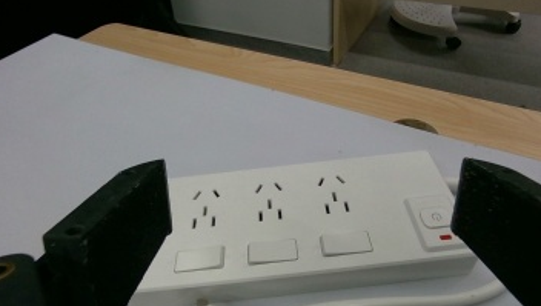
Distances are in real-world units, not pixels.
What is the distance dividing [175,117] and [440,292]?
0.277 m

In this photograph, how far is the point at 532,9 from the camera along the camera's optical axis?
1.054 meters

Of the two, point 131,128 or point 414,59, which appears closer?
point 131,128

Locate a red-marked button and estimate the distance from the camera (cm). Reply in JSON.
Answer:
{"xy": [435, 222], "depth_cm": 19.8}

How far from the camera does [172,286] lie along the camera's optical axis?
0.193 meters

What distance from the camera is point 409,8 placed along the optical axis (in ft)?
5.365

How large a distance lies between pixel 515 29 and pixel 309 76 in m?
1.704

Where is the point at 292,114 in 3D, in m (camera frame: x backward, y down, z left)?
(-0.329, -0.038, -0.022)

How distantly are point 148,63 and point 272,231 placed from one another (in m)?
0.320

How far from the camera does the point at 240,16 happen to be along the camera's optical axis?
1581mm

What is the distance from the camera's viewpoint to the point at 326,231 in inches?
8.11

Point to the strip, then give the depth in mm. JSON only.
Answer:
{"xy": [295, 217], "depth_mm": 215}

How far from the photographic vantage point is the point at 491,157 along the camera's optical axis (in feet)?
0.863

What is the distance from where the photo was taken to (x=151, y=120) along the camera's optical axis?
0.347 m

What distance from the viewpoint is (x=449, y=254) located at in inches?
7.32

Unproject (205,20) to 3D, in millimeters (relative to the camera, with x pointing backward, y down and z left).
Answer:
(-1703, -671, 331)

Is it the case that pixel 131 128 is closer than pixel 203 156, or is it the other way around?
pixel 203 156

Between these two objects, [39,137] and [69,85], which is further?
[69,85]

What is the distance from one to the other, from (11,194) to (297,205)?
0.826ft
